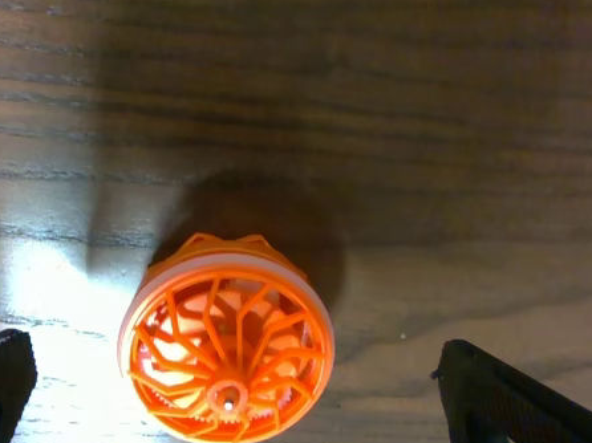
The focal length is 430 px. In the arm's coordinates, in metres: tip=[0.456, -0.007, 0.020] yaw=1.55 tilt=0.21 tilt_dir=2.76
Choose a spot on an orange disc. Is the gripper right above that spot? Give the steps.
Orange disc: pixel (226, 340)
Going straight down, the gripper lands at: (231, 369)
Gap right in the image ≈ -0.001 m
Gap up in the image ≈ 0.004 m
Image right, in the arm's axes = (cos(yaw), sin(yaw)) = (cos(1.55), sin(1.55)) = (0.021, 1.000)
Image up, in the arm's axes = (-sin(yaw), cos(yaw)) = (-1.000, 0.021)
Move = gap right × image right + gap up × image up = -0.001 × (0.021, 1.000) + 0.004 × (-1.000, 0.021) = (-0.004, -0.001) m
Goal = tip + move = (0.456, -0.007) + (-0.004, -0.001) = (0.452, -0.008) m
Distance to move = √((-0.004)² + (-0.001)²) = 0.004 m
Lined up (within 0.02 m)? 0.004 < 0.02, so yes
